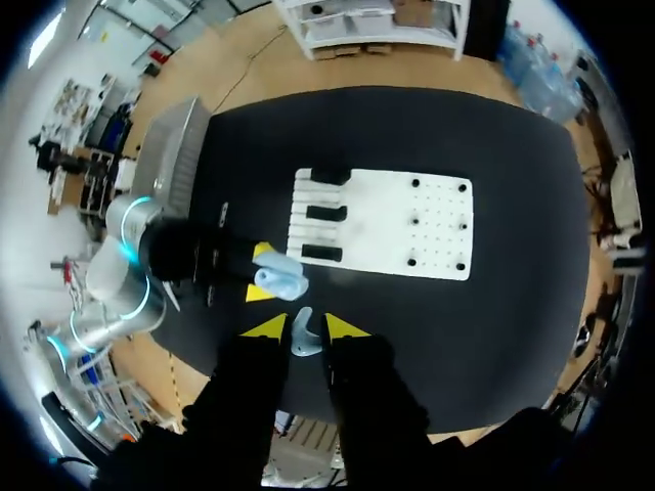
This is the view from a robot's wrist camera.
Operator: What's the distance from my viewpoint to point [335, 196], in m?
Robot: ~0.338 meters.
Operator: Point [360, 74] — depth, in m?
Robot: ~1.125 meters.
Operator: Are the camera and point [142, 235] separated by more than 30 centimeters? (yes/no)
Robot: No.
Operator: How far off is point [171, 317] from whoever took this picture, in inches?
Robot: ~17.7 inches.
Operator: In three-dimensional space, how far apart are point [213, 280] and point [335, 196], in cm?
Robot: ~21.8 centimeters.
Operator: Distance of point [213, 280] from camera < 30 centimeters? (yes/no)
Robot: Yes.
